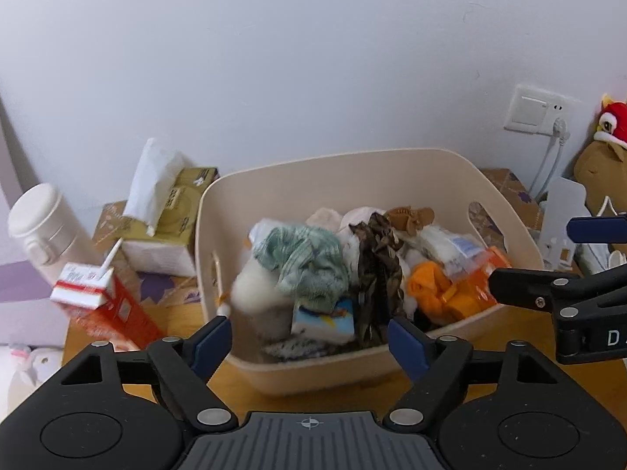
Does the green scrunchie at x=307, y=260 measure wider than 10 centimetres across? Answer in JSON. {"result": false}
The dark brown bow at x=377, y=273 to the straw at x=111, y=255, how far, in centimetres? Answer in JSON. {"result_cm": 22.0}
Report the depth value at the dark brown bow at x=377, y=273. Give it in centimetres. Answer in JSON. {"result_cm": 26.7}
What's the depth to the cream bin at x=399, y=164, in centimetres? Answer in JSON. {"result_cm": 36.1}
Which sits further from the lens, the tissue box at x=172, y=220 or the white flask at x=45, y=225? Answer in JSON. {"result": "tissue box"}
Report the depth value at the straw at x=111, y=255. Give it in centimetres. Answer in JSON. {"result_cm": 22.8}
